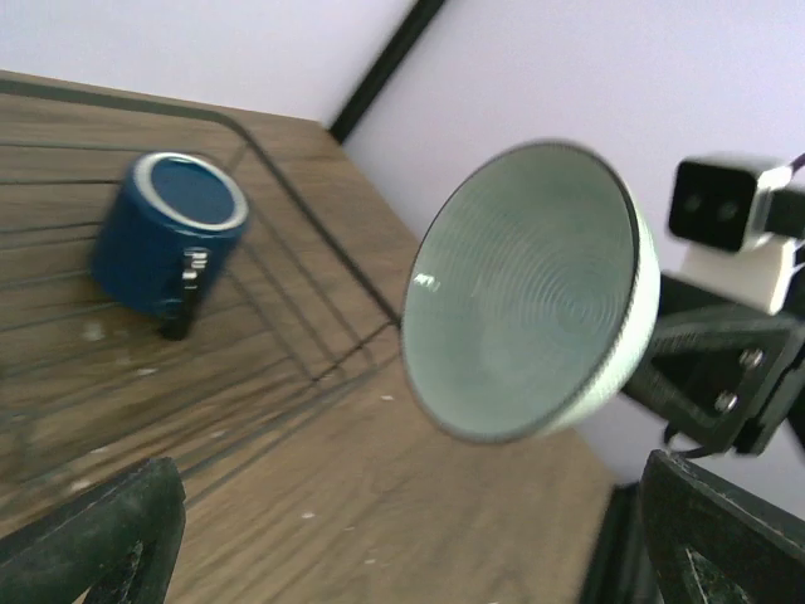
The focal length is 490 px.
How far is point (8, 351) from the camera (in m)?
0.295
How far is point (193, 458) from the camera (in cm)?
32.5
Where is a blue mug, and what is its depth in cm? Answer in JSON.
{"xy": [174, 223], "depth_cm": 30.5}
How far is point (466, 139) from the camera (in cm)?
74.3
